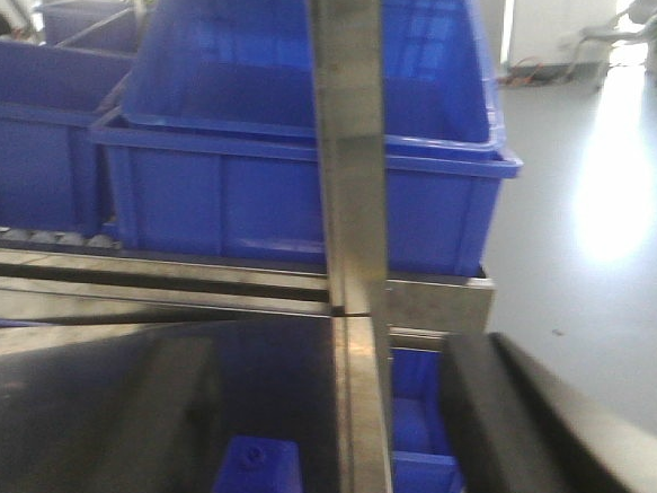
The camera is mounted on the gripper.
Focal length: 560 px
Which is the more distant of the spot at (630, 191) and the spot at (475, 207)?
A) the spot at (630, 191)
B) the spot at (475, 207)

A

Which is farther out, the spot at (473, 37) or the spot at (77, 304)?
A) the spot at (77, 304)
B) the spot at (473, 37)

B

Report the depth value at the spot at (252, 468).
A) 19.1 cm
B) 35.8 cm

B

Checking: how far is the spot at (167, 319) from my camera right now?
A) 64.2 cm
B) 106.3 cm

A

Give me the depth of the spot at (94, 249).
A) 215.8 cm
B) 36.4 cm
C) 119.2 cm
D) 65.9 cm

D

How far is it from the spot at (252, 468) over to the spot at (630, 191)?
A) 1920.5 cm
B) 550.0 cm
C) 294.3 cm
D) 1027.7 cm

C

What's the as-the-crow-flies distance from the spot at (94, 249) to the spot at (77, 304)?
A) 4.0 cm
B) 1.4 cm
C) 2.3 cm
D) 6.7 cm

D

